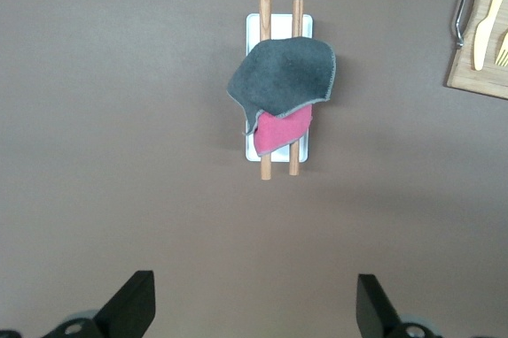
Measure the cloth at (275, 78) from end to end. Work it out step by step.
Physical size ≈ 14.8 cm
Endpoints: (232, 97), (334, 54)
Size in pixels = √((334 - 232)² + (97 - 54)²) = 111 px
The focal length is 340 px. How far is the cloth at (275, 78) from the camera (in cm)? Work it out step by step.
Distance from the camera = focal length × physical size / size in pixels = 340 × 14.8 / 111 = 45.3 cm
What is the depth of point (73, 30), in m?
0.556
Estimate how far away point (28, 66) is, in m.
0.569
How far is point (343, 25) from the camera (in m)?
0.553
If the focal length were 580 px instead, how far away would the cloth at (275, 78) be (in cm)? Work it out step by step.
Distance from the camera = focal length × physical size / size in pixels = 580 × 14.8 / 111 = 77.3 cm
